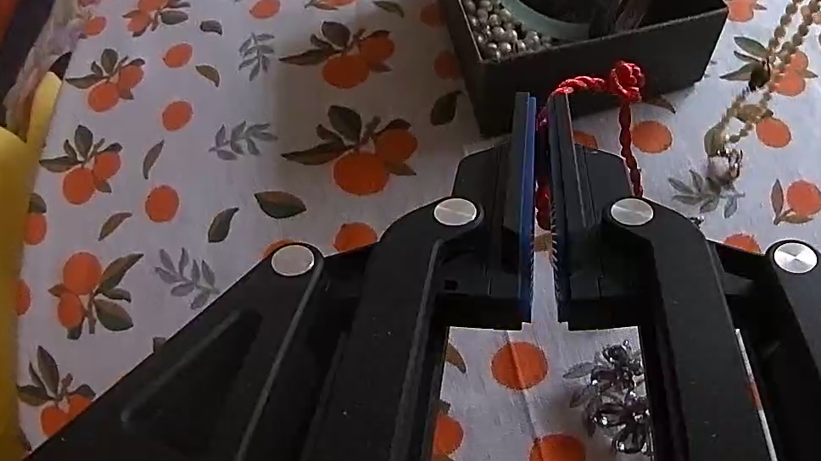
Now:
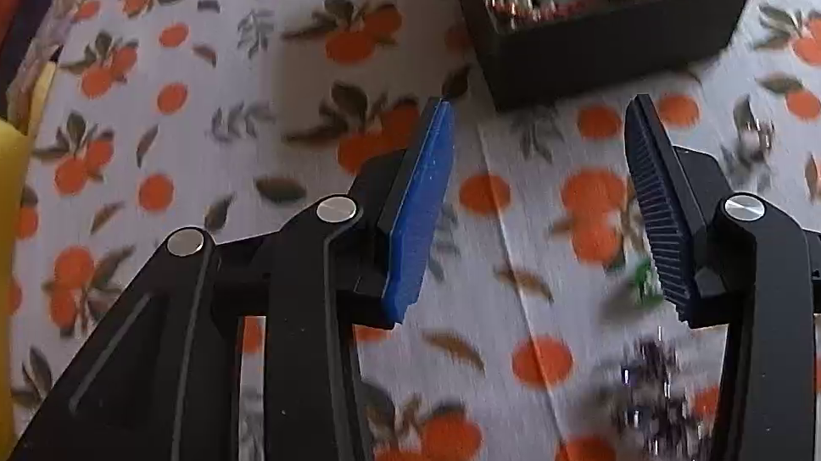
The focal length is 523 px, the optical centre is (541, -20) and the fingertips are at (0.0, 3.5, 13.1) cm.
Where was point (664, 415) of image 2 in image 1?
[630, 417]
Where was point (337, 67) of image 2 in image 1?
[334, 90]
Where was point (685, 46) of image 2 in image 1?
[661, 76]
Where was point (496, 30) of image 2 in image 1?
[481, 60]
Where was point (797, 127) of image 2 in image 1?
[766, 154]
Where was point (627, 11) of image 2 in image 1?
[605, 42]
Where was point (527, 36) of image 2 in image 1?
[511, 65]
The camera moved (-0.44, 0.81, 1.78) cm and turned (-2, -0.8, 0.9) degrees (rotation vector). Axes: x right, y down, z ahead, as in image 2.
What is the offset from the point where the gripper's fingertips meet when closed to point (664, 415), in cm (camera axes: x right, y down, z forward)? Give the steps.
Match in image 1: (630, 417)
Lens distortion: too large to triangulate
Depth ≈ 12.4 cm
Right of the camera ≈ 4.1 cm
Down from the camera ≈ 14.4 cm
From the fingertips = (right, down, depth) - fingertips = (4.1, 14.4, 12.4) - (0.0, 3.5, 13.1) = (4.1, 10.9, -0.7) cm
Between the fingers? no
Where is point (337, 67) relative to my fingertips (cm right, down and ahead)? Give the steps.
Match in image 1: (334, 90)
Lens distortion: too large to triangulate
Depth ≈ 24.7 cm
Right of the camera ≈ -10.2 cm
Down from the camera ≈ 4.4 cm
From the fingertips = (right, down, depth) - fingertips = (-10.2, 4.4, 24.7) - (0.0, 3.5, 13.1) = (-10.2, 0.9, 11.6) cm
Between the fingers? no
